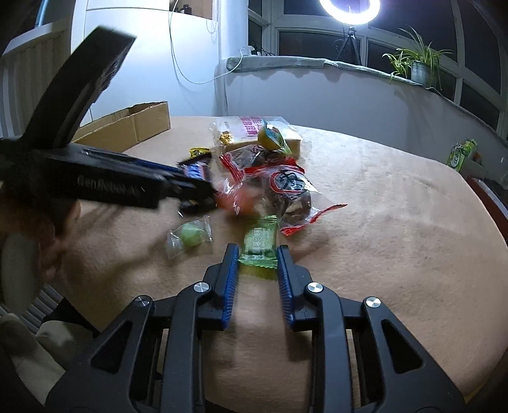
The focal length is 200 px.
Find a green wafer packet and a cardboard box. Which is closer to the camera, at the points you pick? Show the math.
Green wafer packet: pixel (258, 251), depth ≈ 12.4 cm
Cardboard box: pixel (119, 131), depth ≈ 27.2 cm
Depths: 12.4 < 27.2
Closer: green wafer packet
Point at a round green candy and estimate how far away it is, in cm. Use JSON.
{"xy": [191, 234], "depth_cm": 13.1}
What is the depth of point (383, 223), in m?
0.151
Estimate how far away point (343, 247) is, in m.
0.132
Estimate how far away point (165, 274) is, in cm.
11.3
